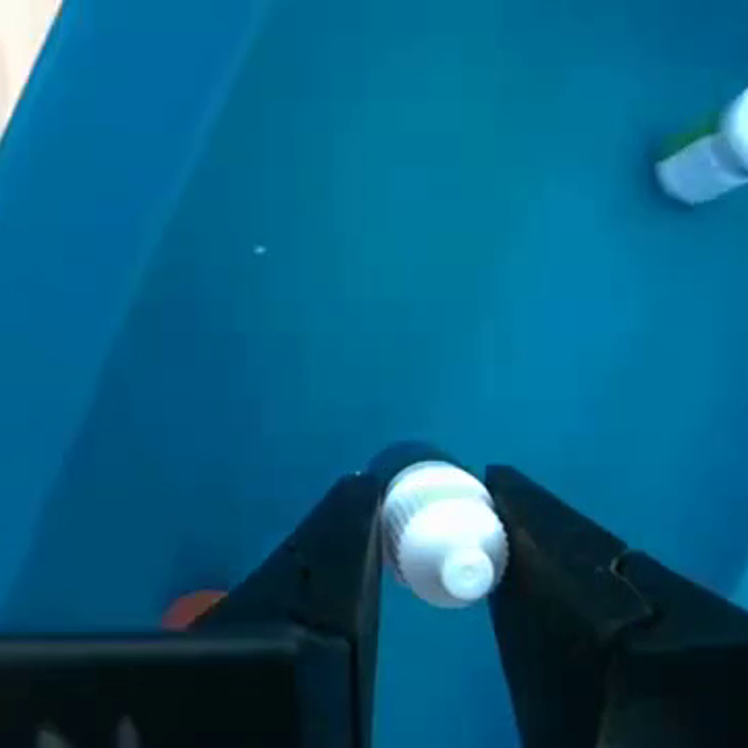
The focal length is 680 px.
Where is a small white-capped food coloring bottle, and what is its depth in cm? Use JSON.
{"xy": [443, 532], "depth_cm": 8.3}
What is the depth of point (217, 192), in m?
0.14
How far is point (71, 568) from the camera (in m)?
0.14
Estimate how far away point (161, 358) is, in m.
0.14
